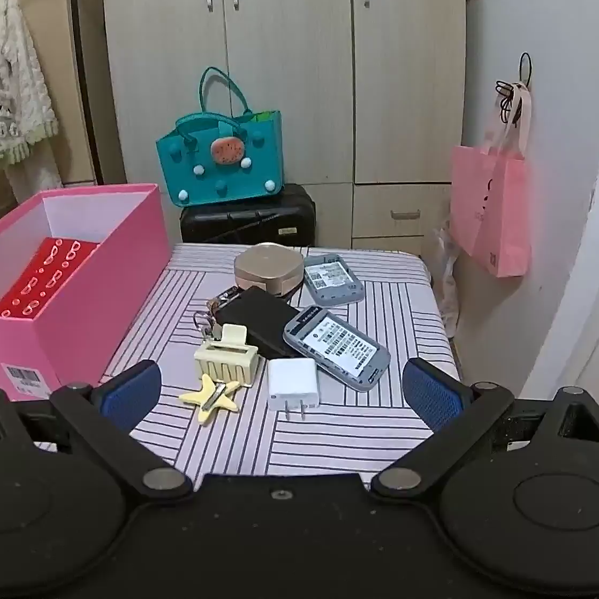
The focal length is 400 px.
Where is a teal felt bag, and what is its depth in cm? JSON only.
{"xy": [213, 158], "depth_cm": 93.9}
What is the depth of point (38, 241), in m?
0.514
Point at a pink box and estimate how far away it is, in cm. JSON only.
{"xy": [68, 343], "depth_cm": 30.0}
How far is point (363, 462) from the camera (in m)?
0.275
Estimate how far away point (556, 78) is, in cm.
58.1
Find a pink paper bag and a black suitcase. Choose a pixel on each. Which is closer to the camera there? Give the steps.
Pink paper bag: at (490, 220), depth ≈ 81.0 cm
Black suitcase: at (285, 218), depth ≈ 101.6 cm
Depths: 81.0 < 101.6
Closer to the camera: pink paper bag
